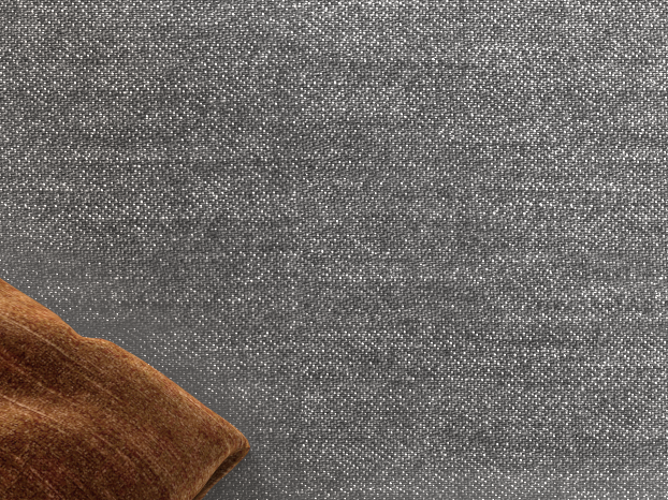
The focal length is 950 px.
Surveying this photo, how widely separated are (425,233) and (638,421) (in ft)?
1.15

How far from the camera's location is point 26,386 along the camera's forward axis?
1.03 metres

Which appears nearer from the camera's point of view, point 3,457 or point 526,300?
point 3,457

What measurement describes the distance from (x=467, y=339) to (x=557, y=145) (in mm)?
261

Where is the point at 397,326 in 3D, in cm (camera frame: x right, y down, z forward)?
(8, 9, 117)

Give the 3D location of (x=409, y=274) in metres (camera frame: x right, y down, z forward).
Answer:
(0.09, 0.03, 1.16)

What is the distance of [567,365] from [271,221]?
403 mm

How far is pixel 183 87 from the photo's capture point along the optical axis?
116 centimetres

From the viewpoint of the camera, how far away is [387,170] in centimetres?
116

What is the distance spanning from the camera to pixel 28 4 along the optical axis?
117 cm

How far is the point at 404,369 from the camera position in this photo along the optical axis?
1173 millimetres

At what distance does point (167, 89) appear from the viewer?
1.16m

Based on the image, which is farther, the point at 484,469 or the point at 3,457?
the point at 484,469

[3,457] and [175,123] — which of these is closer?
[3,457]

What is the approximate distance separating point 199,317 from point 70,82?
1.06 feet

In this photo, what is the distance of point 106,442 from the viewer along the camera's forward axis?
1.02m

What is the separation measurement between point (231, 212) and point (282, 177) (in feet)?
0.25

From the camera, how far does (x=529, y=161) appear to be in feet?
3.74

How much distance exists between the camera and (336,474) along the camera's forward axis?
1192 millimetres

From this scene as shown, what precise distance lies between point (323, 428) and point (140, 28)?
537mm

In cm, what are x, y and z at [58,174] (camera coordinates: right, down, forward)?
(-33, -9, 117)
